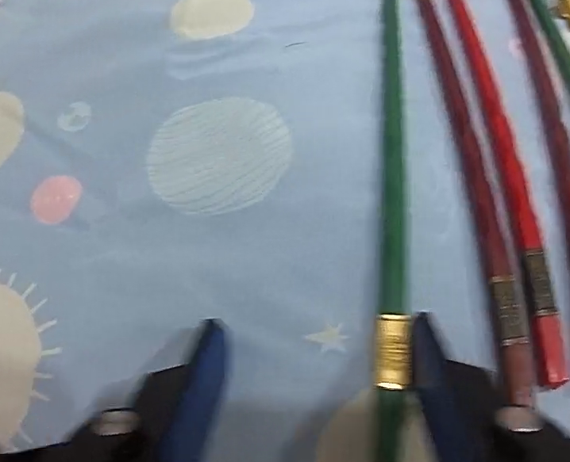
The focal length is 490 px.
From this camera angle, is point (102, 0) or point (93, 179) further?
point (102, 0)

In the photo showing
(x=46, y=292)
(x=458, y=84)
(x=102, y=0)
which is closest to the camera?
(x=46, y=292)

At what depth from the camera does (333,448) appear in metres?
0.113

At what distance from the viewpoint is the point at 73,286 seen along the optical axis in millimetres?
137

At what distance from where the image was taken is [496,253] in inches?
5.07

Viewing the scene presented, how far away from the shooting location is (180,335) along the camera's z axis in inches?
5.08

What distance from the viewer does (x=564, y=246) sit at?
130mm

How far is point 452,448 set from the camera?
3.15 inches

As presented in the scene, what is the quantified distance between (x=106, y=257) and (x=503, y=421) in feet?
0.379

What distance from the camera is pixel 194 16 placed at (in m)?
0.184

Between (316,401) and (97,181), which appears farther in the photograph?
(97,181)

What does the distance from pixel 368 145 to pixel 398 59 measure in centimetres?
4.0

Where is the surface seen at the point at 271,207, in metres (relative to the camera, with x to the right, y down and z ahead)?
(-0.004, -0.007, 0.143)

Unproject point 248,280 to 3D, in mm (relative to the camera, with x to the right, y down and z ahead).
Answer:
(-10, 14, 134)

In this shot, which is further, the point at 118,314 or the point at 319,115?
the point at 319,115

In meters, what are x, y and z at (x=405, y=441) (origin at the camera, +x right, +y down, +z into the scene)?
(0.029, 0.054, 0.112)

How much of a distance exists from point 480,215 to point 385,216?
2.9 centimetres

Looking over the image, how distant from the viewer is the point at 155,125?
160mm

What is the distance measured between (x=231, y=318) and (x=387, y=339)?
0.137 feet

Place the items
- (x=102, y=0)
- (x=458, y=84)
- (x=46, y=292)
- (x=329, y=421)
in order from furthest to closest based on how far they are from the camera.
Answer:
(x=102, y=0), (x=458, y=84), (x=46, y=292), (x=329, y=421)

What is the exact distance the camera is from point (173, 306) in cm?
13.3

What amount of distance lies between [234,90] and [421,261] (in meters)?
0.086
